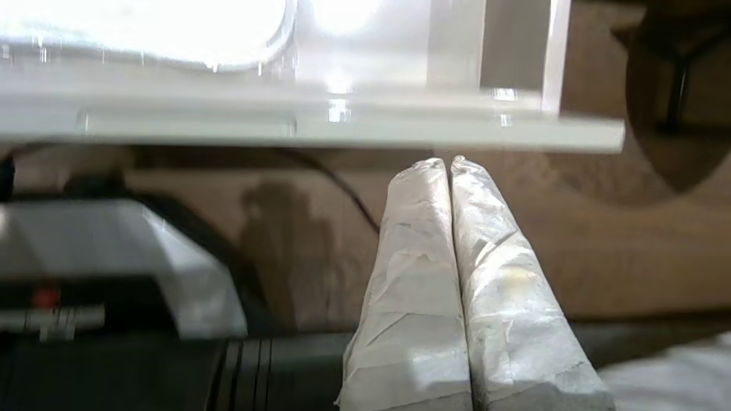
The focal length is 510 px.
Operator: Which is the more distant of pixel (724, 366) and pixel (337, 77)?
Robot: Pixel (724, 366)
Operator: Let me check the distance from pixel (724, 366) to pixel (694, 304). In centimetres, please.
Robot: About 46.9 cm
Operator: Find the depth of pixel (486, 101). In centimetres, please.
Robot: About 37.1 cm
Operator: How far into the scene is pixel (600, 210), counting from the camera in centimetres?
Robot: About 100.4 cm
Operator: How much distance separates the camera from pixel (694, 304) in centimetres?
Robot: About 109.4 cm
